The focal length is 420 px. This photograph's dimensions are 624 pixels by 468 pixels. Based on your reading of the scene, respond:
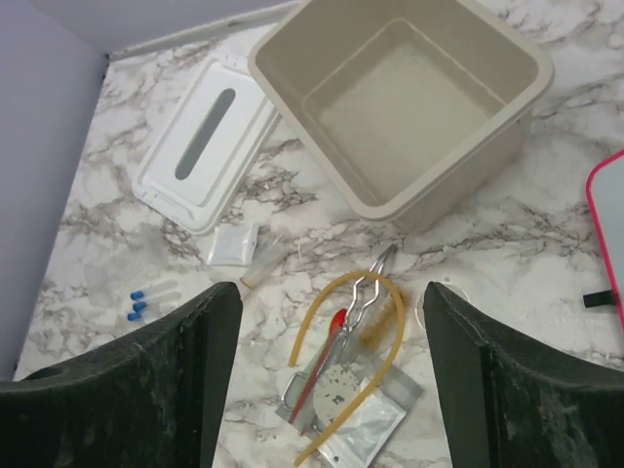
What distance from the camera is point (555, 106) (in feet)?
1.532

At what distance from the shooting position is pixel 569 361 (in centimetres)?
7.5

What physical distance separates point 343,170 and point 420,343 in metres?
0.211

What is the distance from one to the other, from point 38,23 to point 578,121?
38.06 inches

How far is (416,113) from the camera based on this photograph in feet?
1.789

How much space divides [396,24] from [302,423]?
1.711 ft

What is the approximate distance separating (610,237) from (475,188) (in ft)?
0.487

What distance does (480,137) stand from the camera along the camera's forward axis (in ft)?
1.146

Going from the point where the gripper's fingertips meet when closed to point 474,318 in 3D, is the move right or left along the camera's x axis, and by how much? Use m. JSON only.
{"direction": "right", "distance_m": 0.033}

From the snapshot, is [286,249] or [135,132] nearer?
[286,249]

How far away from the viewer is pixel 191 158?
2.294 ft

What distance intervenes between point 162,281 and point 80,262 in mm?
208

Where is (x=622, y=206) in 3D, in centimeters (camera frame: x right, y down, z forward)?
(28.9, -2.6, 36.9)

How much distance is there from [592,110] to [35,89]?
0.949 m

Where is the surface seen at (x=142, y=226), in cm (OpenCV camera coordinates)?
(-28.0, -1.2, 72.8)

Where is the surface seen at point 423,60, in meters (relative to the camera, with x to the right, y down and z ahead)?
(0.151, -0.233, 0.560)

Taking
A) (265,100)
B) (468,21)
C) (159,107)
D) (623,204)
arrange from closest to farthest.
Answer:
(623,204) < (468,21) < (265,100) < (159,107)

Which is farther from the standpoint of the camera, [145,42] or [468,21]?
[145,42]

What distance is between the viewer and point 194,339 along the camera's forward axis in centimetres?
10.6

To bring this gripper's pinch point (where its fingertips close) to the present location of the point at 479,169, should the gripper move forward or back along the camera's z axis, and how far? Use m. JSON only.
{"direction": "forward", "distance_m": 0.276}

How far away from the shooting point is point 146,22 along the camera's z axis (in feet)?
2.799

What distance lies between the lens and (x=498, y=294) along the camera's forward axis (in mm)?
439

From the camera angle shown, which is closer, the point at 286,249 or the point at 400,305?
the point at 400,305

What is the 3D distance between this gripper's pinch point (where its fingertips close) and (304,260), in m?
0.416

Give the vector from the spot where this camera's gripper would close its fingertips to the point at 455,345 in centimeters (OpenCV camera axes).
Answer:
(2.8, 0.7, -4.9)

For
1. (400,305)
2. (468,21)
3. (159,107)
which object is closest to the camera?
(468,21)

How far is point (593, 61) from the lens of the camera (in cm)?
46.1
